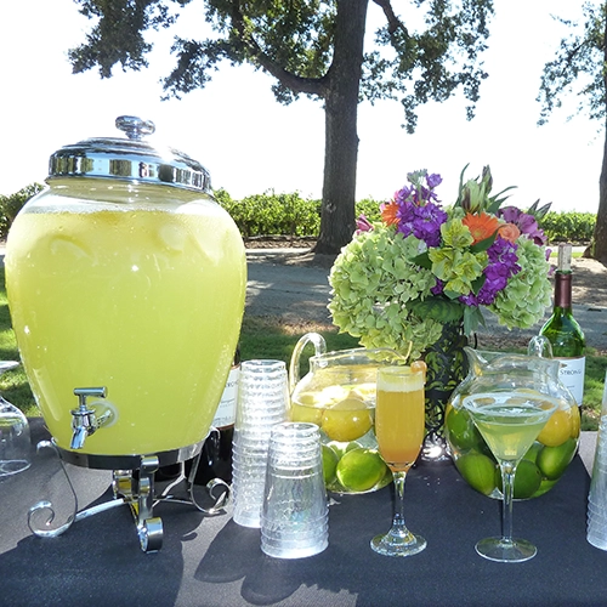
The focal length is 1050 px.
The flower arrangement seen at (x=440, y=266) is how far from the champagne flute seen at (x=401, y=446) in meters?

0.27 metres

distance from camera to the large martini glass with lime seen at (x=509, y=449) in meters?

1.17 metres

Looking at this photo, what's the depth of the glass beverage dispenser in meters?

1.11 metres

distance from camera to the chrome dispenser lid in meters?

1.15 metres

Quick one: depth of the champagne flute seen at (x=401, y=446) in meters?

1.20 metres

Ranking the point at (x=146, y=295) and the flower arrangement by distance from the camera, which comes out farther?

The flower arrangement

